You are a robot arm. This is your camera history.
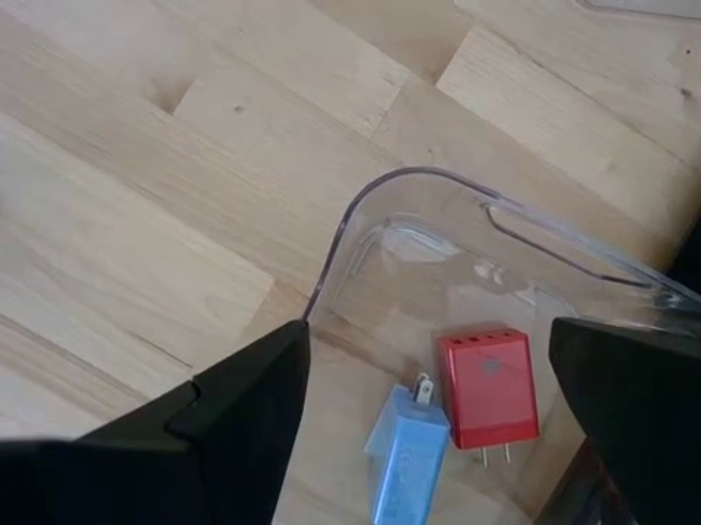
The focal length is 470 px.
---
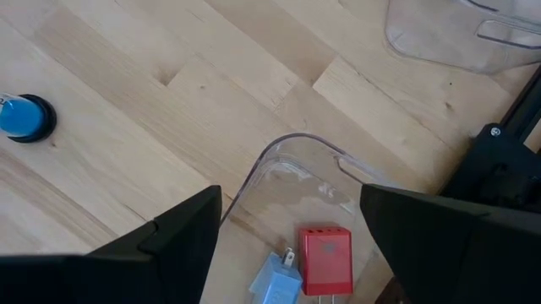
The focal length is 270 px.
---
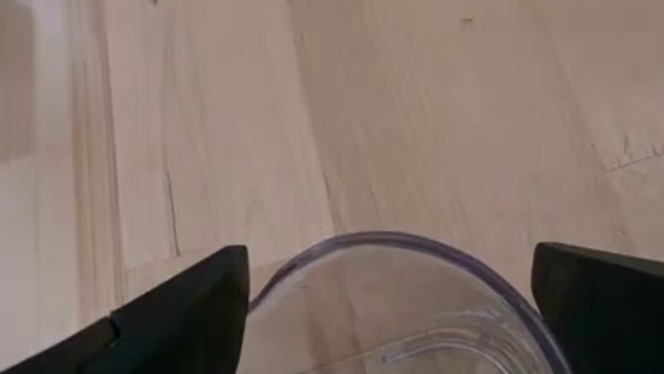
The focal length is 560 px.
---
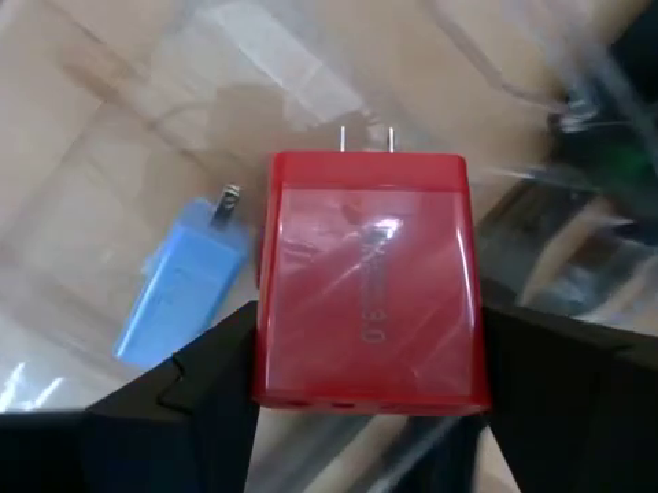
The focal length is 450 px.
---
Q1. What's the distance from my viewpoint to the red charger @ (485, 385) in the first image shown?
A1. 24.9 cm

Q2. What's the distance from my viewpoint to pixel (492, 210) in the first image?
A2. 27.4 cm

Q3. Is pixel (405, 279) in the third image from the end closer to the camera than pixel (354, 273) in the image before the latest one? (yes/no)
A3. Yes

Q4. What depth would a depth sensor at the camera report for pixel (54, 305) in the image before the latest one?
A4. 24.7 cm

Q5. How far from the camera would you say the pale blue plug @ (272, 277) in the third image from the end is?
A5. 22.6 cm

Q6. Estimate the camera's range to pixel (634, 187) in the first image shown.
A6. 27.4 cm

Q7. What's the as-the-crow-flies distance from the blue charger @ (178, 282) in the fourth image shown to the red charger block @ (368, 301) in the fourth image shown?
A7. 8.9 cm

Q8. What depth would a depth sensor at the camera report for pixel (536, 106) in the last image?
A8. 21.4 cm

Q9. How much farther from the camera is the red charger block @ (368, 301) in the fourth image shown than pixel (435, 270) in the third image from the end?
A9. 2.2 cm

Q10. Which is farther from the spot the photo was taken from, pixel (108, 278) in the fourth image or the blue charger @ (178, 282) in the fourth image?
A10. Pixel (108, 278) in the fourth image

